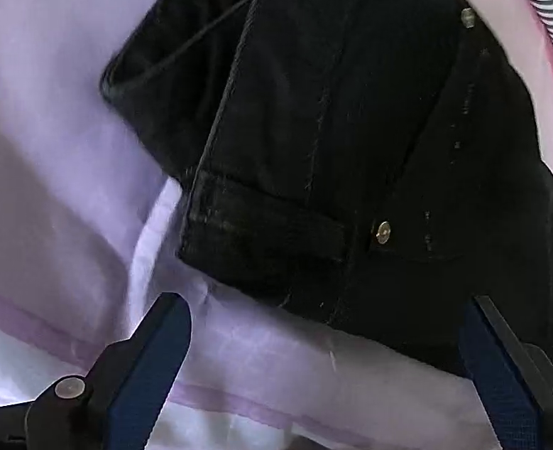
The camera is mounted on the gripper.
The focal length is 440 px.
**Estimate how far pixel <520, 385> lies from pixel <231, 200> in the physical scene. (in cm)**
10 centimeters

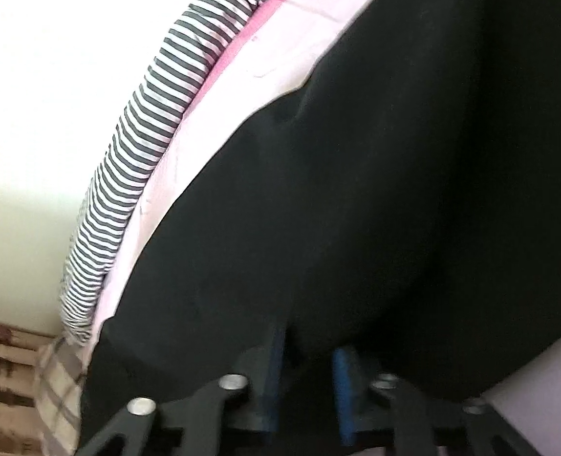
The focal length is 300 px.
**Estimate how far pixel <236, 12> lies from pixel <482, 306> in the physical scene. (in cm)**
47 centimeters

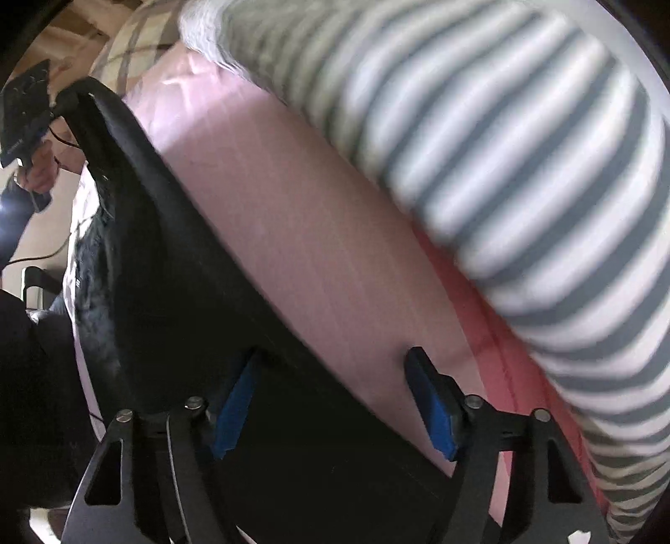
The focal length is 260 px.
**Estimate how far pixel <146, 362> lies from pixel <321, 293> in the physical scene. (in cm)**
15 centimeters

